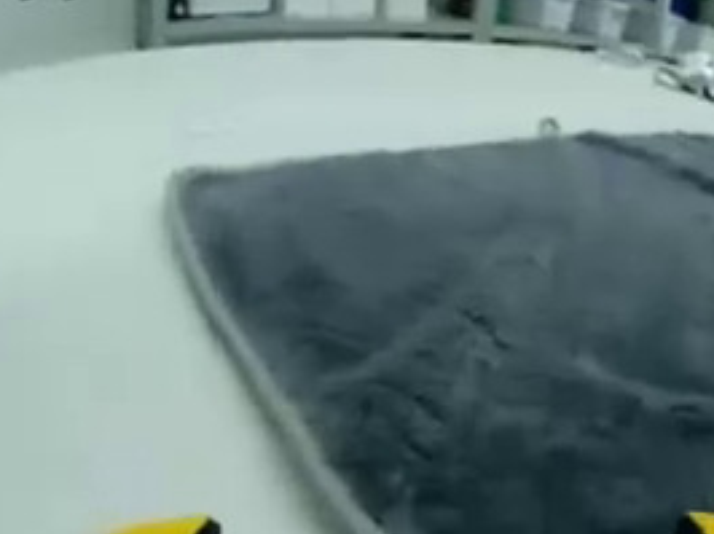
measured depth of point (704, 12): 375.8 centimetres
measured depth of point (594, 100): 71.4 centimetres
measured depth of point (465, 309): 22.2 centimetres
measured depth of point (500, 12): 306.4 centimetres
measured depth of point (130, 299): 22.7 centimetres
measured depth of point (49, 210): 30.7 centimetres
